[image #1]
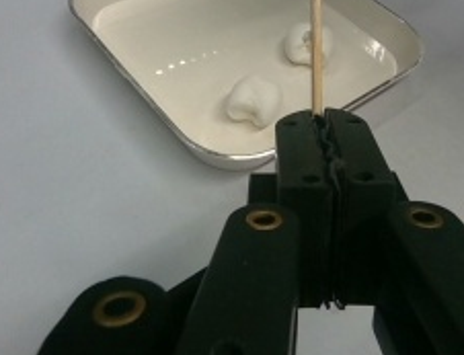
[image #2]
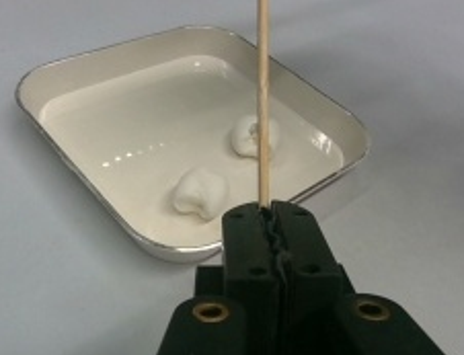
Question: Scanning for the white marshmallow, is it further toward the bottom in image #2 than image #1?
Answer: Yes

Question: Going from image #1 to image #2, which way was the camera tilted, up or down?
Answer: Up

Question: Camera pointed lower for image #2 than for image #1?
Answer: No

